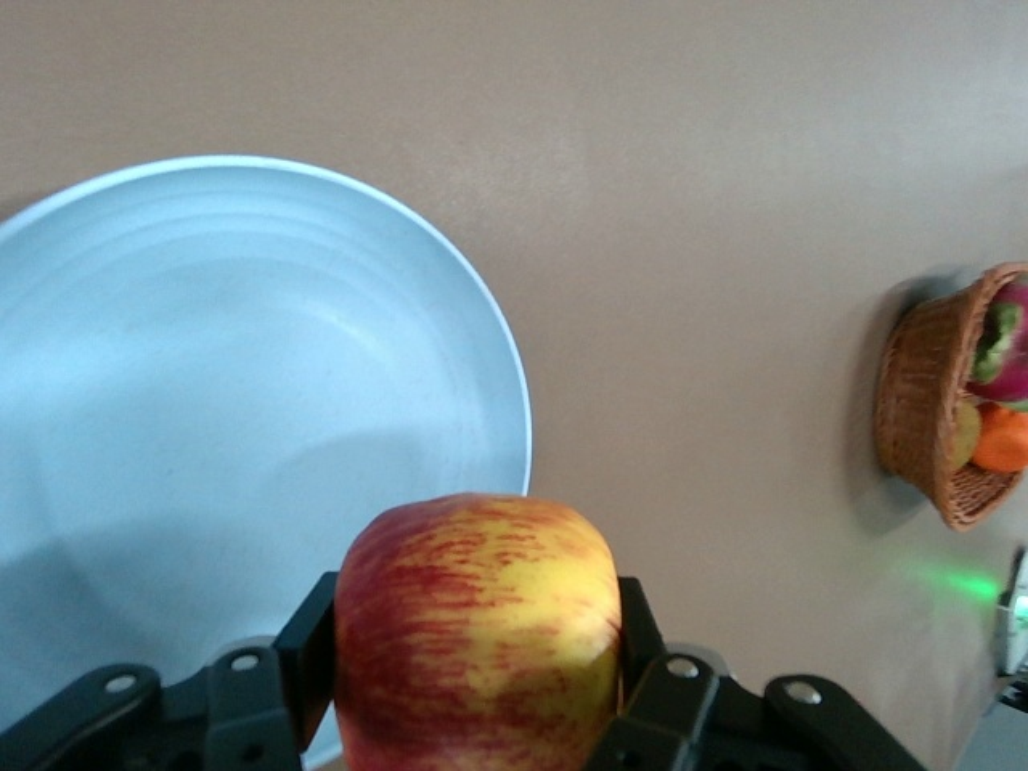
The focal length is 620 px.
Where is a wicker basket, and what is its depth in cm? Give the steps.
Location: (929, 352)
Opposite edges: (946, 524), (952, 296)
Size in pixels = √((952 - 946)² + (524 - 296)²) = 228 px
Physical size ≈ 19.5 cm
Depth = focal length × physical size / size in pixels = 620 × 19.5 / 228 = 53.0 cm
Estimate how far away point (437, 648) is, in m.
0.111
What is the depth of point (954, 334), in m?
0.492
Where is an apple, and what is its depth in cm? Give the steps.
Location: (479, 603)
Opposite edges: (336, 632), (619, 632)
Size in pixels = 619 - 336 = 283 px
Physical size ≈ 5.6 cm
Depth = focal length × physical size / size in pixels = 620 × 5.6 / 283 = 12.3 cm
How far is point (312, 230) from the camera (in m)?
0.205
